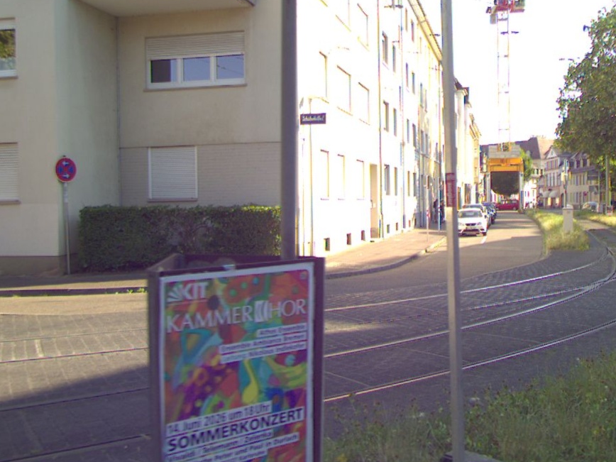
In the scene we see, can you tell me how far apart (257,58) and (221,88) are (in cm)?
128

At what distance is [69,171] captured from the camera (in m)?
17.8

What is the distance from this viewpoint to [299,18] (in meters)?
2.63

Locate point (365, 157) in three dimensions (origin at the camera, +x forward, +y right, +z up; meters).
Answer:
(28.08, 2.34, 2.86)

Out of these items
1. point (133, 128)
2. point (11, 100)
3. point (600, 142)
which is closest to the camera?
point (11, 100)

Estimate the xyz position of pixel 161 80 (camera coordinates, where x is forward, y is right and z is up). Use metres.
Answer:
(19.96, -4.07, 4.07)

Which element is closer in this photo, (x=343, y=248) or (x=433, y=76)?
(x=343, y=248)

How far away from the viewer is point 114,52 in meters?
20.0

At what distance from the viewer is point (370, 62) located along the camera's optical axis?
29177 millimetres

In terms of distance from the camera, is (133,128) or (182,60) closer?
(133,128)

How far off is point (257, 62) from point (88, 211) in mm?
5740

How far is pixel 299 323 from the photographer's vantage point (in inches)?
401

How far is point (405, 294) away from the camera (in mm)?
13065

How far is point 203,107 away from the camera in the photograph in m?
19.5

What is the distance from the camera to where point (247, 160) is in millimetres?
19209

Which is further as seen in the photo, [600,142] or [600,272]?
[600,142]

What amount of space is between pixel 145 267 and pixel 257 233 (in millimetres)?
2945

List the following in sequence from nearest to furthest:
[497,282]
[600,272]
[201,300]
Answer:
[201,300], [497,282], [600,272]

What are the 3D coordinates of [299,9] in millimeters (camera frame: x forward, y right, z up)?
(2626, -29, 801)

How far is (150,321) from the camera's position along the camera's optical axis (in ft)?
35.4

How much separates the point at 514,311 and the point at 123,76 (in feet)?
44.8

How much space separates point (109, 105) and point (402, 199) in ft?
71.6

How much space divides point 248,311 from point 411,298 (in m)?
3.01
